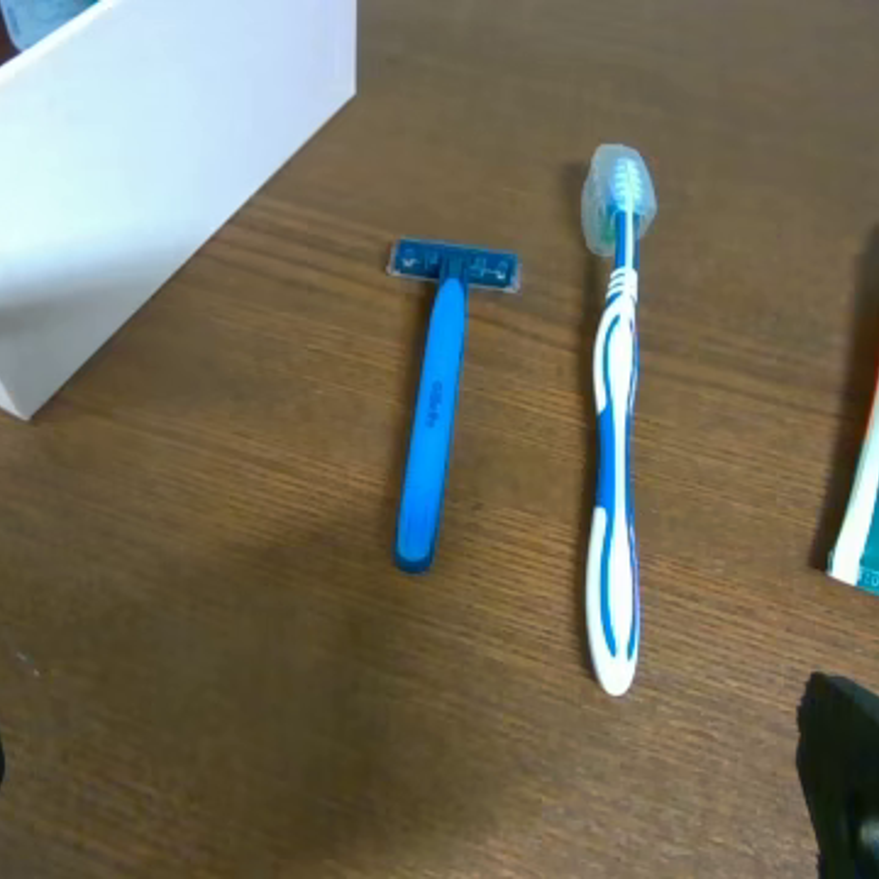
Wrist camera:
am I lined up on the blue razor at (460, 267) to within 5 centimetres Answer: yes
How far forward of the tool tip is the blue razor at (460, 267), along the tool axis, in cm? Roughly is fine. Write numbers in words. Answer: nineteen centimetres
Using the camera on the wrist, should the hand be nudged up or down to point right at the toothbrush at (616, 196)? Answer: up
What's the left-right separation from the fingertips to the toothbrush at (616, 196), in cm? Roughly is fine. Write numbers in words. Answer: right by eight centimetres
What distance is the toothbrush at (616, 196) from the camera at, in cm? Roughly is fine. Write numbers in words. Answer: twenty-six centimetres
